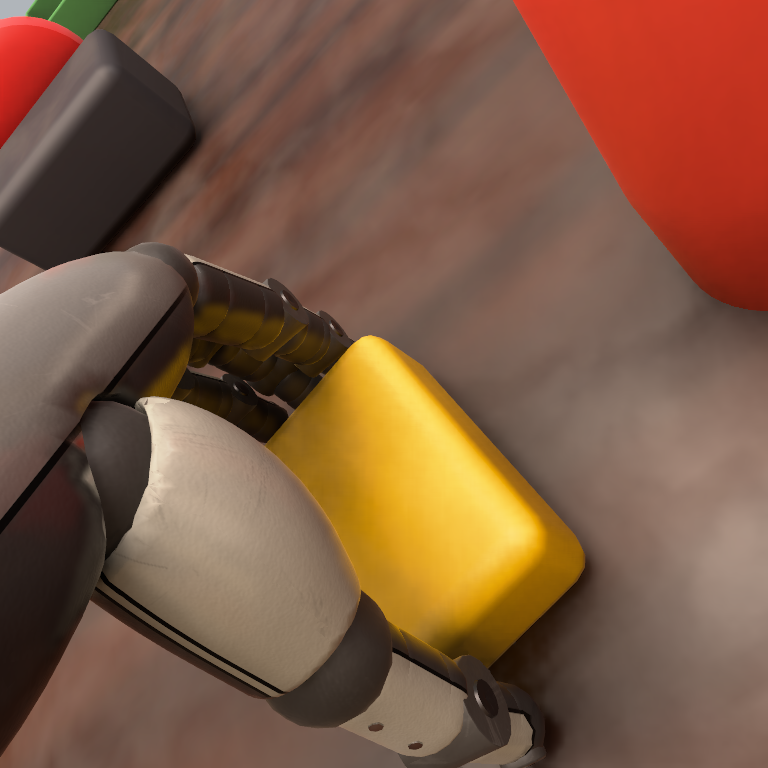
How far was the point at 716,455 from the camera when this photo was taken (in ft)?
0.415

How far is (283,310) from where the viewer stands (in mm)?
147

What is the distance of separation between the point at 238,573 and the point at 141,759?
14.6 cm

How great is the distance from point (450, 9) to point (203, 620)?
0.221 metres

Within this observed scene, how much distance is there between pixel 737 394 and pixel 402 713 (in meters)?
0.082

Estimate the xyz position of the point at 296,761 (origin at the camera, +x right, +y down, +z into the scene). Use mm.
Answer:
(-20, 85, 157)

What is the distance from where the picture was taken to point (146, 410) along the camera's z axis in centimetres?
7.9

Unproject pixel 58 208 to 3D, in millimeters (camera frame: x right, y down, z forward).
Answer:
(-144, -77, 309)

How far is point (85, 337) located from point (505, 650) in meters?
0.096

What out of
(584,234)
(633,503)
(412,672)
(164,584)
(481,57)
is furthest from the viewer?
(481,57)

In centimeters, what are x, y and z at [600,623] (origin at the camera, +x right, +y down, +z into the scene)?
(4.0, 4.4, 12.8)

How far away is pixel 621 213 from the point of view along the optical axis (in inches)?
6.27

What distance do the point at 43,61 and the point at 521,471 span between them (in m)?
0.299

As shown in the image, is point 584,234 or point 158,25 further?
point 158,25

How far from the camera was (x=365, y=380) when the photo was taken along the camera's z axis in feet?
0.499

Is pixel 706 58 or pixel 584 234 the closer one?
pixel 706 58

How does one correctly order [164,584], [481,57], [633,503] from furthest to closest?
[481,57] → [633,503] → [164,584]

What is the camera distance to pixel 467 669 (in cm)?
11.0

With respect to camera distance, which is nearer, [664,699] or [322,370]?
[664,699]

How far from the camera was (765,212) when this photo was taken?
10.2cm

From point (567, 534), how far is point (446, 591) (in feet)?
0.082

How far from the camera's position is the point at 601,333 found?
0.494ft

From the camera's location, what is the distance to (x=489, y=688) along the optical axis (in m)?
0.111
